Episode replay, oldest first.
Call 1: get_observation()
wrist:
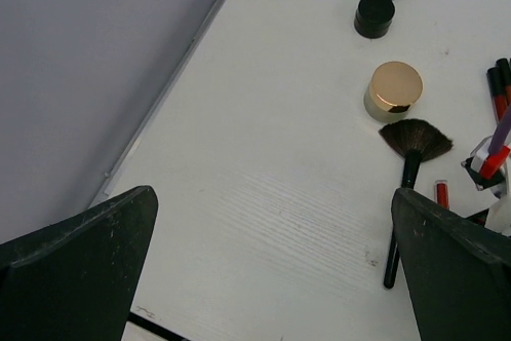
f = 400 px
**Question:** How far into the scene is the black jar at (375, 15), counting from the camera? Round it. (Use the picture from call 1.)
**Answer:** About 47 cm

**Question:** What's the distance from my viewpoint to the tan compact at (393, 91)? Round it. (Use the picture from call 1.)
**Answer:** About 42 cm

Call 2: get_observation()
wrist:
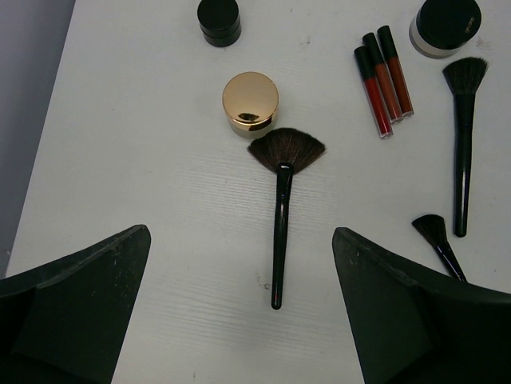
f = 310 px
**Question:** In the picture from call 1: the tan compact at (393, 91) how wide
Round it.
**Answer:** About 7 cm

